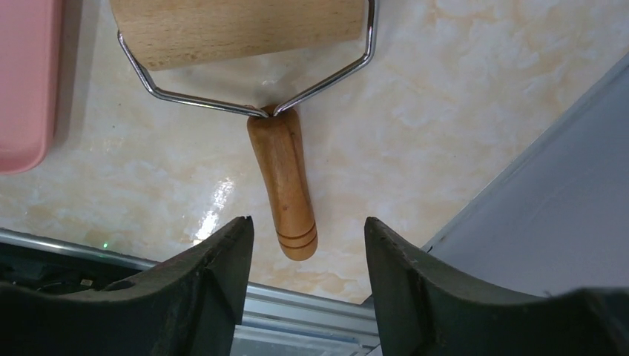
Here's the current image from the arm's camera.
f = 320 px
Query: Pixel column 208, row 297 or pixel column 42, row 76: which one is farther away from the camera?
Result: Pixel column 42, row 76 sits farther back.
Query: Is pixel column 524, row 183 less than 40 cm from the camera? (yes/no)
Result: yes
Query: Depth reading at pixel column 47, row 153?
Result: It's roughly 18.9 cm from the lens.
Query: Let me know the depth of pixel column 550, row 29.
Result: 17.5 cm, roughly.
